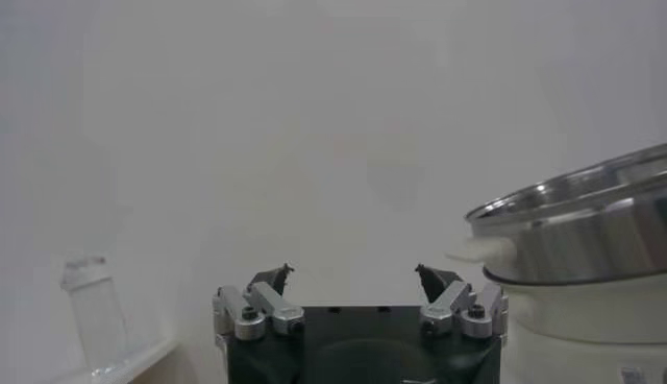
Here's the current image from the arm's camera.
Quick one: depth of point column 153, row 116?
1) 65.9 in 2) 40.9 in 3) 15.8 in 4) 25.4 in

4

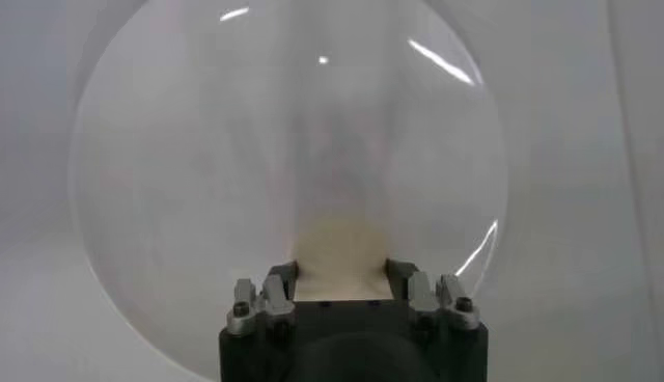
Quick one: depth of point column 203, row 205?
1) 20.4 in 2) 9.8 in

2

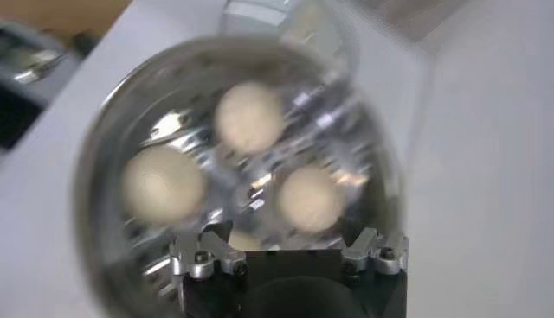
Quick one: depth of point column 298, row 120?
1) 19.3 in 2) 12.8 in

2

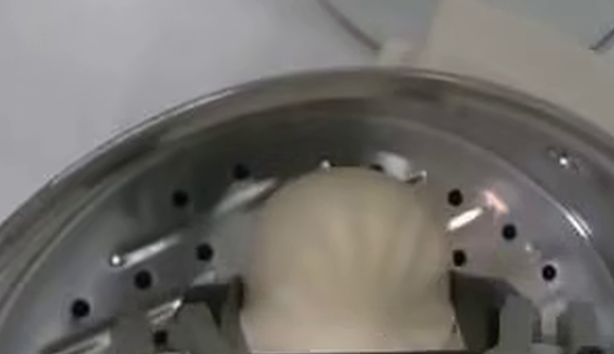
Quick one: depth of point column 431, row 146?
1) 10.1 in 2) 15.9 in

1

